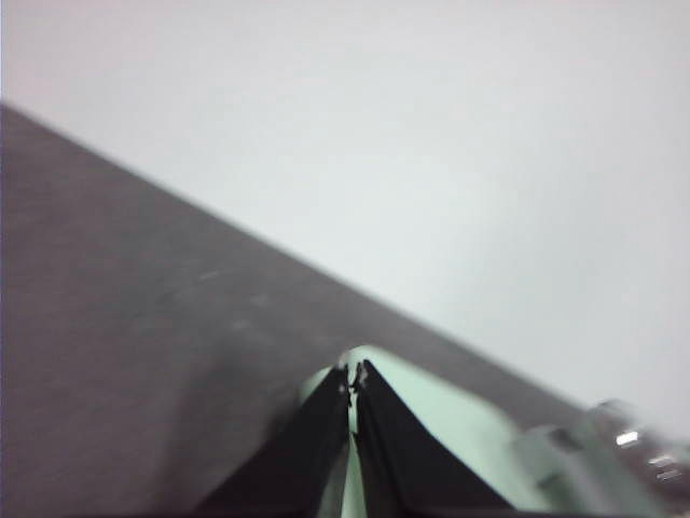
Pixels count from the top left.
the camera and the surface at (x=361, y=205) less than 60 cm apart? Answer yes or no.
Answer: no
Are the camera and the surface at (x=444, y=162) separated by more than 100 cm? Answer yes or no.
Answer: no
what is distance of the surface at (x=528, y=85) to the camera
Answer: 69.9 cm, roughly.
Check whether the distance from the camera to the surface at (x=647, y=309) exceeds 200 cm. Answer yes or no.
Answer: no
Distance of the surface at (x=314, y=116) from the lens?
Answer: 67.2 cm or so.
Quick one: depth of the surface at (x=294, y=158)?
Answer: It's 69.1 cm away.
